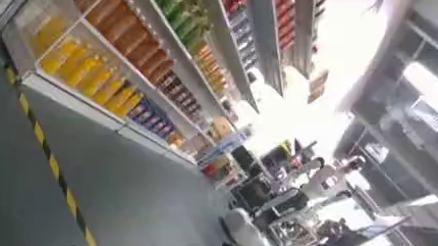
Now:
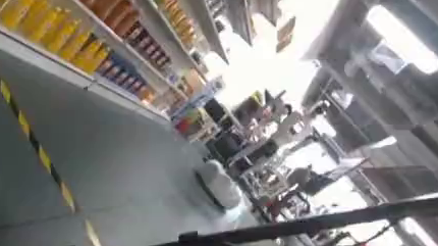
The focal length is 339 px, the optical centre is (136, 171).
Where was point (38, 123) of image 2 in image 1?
[68, 164]
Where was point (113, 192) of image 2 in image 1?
[137, 239]
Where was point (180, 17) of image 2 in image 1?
[213, 68]
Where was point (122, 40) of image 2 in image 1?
[155, 87]
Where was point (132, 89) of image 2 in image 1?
[161, 133]
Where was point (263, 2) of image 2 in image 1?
[296, 56]
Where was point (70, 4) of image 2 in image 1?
[107, 53]
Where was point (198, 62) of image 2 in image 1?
[228, 110]
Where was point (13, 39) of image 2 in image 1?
[52, 83]
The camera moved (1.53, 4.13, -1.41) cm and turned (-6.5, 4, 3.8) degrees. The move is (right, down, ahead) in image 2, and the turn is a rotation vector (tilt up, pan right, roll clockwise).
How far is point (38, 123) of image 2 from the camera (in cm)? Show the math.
Same point in image 1: (68, 164)
Lens distortion: small
Corrected for the turn = (68, 164) rotated by (6.5, -4, -3.8) degrees = (41, 130)
Parallax in y = 130 - 123 = 7 px, too small to triangulate
Depth: about 151.7 cm
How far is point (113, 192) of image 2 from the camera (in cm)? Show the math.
Same point in image 1: (137, 239)
Lens distortion: small
Corrected for the turn = (137, 239) rotated by (6.5, -4, -3.8) degrees = (117, 200)
Parallax in y = 200 - 192 = 8 px, too small to triangulate
Depth: about 168.0 cm
